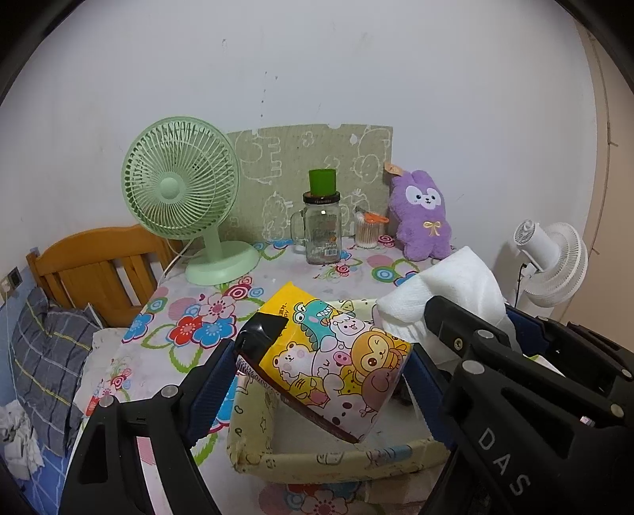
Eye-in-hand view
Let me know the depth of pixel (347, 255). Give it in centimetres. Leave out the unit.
52.7
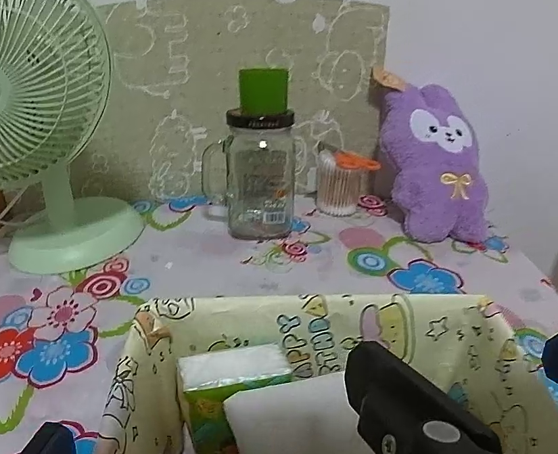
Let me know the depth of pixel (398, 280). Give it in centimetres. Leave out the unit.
40.7
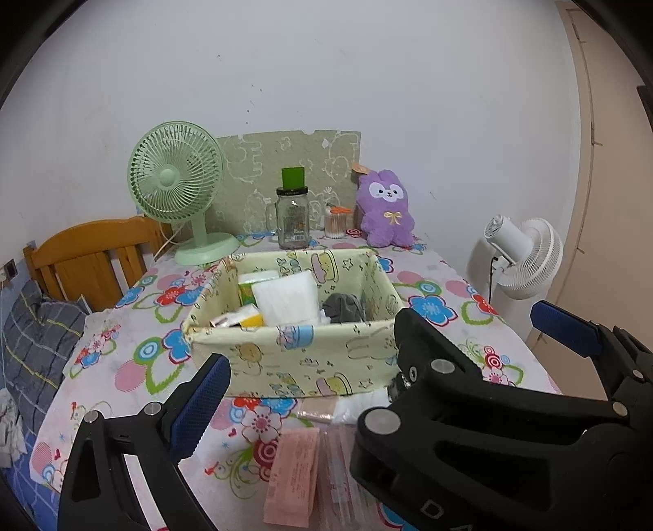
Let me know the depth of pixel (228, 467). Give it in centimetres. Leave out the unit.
16.6
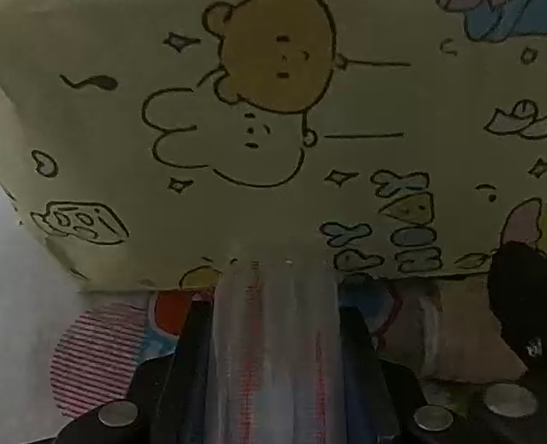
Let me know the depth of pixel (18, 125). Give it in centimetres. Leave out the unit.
8.3
